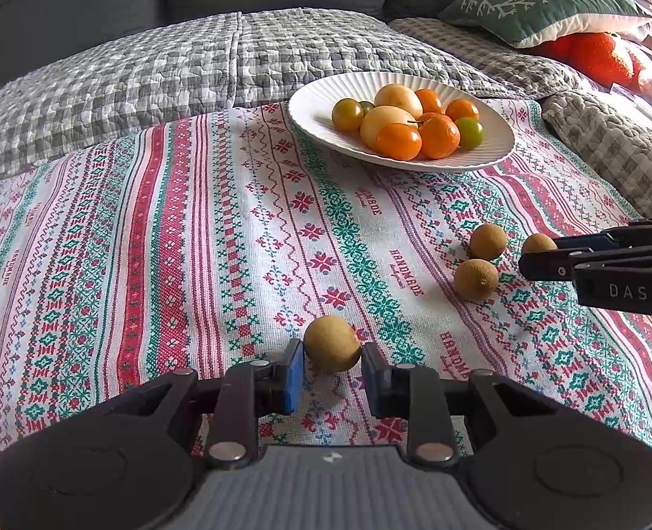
So how far is the patterned cloth @ 153,252 from the spot at 265,246? Use a full sentence.
Answer:
The segment joining the patterned cloth @ 153,252 and the spot at 265,246 has a length of 0.076 metres.
Estimate the camera's range to the patterned cloth @ 153,252. Use a full sentence.
Answer:
The camera sees the patterned cloth @ 153,252 at a depth of 0.213 metres.
Judging from the image, how far is the spot at 111,329 from the spot at 196,179? Use a full sentence.
Answer:
A straight line from the spot at 111,329 to the spot at 196,179 would be 0.147 metres long.
Please compute the straight-line distance between the spot at 447,286 and the spot at 590,45. Use a full sentence.
Answer:
The distance from the spot at 447,286 to the spot at 590,45 is 0.621 metres.
Between the spot at 287,269 and the spot at 486,127, what's the distance? Use a full sentence.
Answer:
A string stretched from the spot at 287,269 to the spot at 486,127 would measure 0.241 metres.
Give the depth of the spot at 111,329 relative to the camera. Use a full sentence.
Answer:
The distance between the lens and the spot at 111,329 is 0.178 metres.
The spot at 265,246 closer than the spot at 590,45? Reply YES or NO.
Answer:
YES
